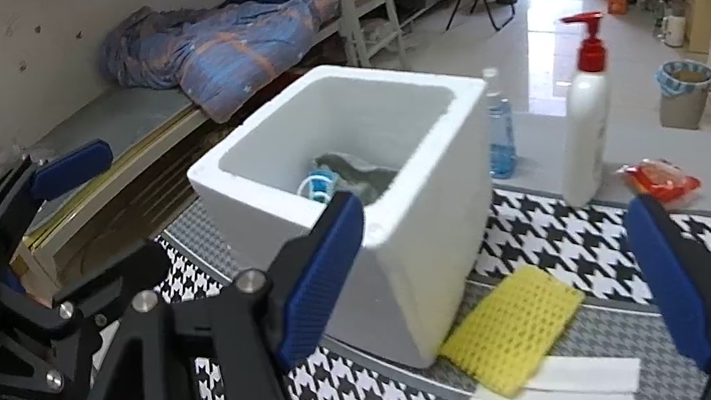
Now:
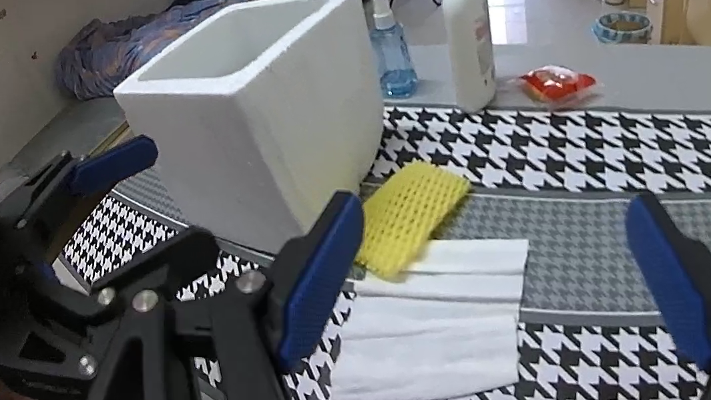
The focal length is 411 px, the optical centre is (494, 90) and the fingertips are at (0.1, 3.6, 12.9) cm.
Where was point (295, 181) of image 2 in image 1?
[419, 312]
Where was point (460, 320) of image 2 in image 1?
out of view
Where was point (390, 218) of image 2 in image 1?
[507, 332]
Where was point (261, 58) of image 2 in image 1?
[396, 189]
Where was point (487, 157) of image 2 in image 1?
[596, 263]
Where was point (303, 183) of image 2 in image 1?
[425, 307]
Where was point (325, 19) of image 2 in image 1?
[459, 131]
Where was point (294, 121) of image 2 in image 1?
[424, 249]
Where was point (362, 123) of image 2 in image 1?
[474, 223]
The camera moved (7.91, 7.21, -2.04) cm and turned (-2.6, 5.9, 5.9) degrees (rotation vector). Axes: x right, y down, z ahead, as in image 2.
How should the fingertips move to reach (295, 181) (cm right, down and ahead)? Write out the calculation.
Match in image 1: (419, 312)
Lens distortion: too large to triangulate
Depth by eye: about 25.2 cm
Right of the camera: about -13.6 cm
Down from the camera: about 6.3 cm
From the fingertips = (right, down, depth) - fingertips = (-13.6, 6.3, 25.2) - (0.1, 3.6, 12.9) = (-13.7, 2.7, 12.3) cm
Would closing now pinch that exact spot? no
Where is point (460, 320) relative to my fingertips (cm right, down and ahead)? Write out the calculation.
Match in image 1: out of view, so can't triangulate
Depth by eye: about 23.7 cm
Right of the camera: about -2.2 cm
Down from the camera: about 15.0 cm
From the fingertips = (right, down, depth) - fingertips = (-2.2, 15.0, 23.7) - (0.1, 3.6, 12.9) = (-2.3, 11.4, 10.8) cm
Would closing now pinch that exact spot? no
